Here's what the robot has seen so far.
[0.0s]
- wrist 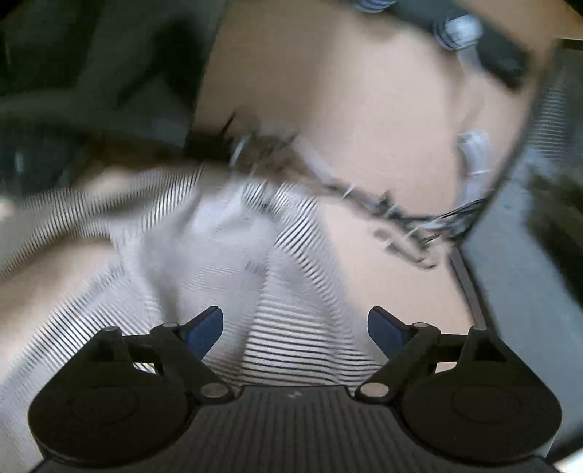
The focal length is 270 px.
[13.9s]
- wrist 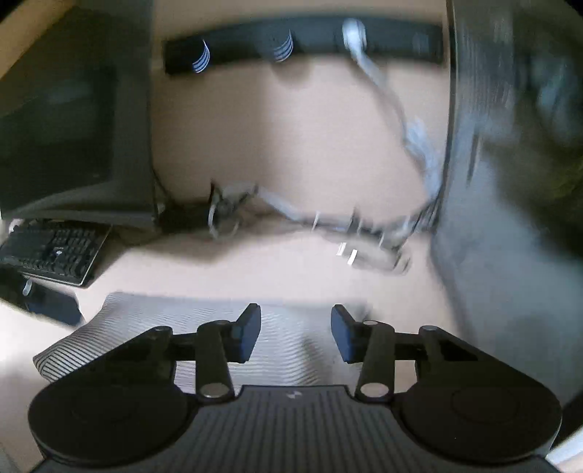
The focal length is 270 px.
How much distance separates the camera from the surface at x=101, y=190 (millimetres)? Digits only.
312

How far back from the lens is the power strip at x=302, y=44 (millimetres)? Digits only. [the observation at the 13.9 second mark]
329

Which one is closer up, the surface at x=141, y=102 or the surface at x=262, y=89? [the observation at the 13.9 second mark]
surface at x=141, y=102

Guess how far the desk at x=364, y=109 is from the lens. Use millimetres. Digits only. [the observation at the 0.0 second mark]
350

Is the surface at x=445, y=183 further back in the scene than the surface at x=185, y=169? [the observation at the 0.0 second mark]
yes

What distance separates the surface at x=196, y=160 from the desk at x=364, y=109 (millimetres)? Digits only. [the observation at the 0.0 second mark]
245

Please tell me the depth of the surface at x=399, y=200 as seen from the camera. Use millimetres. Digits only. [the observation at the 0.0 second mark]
370

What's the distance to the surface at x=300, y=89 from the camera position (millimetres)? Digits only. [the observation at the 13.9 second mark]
383

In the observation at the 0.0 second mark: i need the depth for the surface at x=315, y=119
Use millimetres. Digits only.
372

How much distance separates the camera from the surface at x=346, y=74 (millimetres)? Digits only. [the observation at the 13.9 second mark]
354

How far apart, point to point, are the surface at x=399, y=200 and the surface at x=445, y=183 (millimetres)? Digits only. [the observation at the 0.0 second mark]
98

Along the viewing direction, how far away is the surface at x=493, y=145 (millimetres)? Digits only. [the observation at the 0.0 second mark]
307

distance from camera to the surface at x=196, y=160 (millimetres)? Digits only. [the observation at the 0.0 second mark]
290

